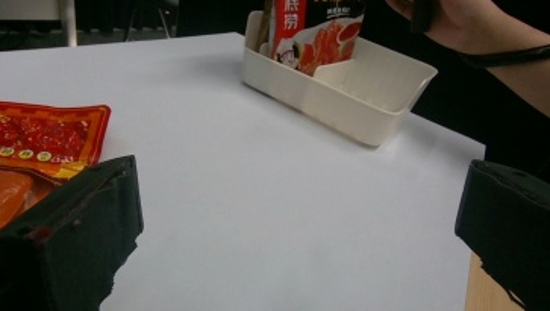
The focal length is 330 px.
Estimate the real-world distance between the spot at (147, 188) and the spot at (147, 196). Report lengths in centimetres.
approximately 0.8 centimetres

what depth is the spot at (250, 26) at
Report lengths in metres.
approximately 0.440 metres

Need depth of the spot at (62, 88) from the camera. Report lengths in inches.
approximately 12.8 inches

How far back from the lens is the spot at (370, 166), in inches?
approximately 14.4 inches

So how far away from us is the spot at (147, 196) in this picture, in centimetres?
approximately 23.6 centimetres

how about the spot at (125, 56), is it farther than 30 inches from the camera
no

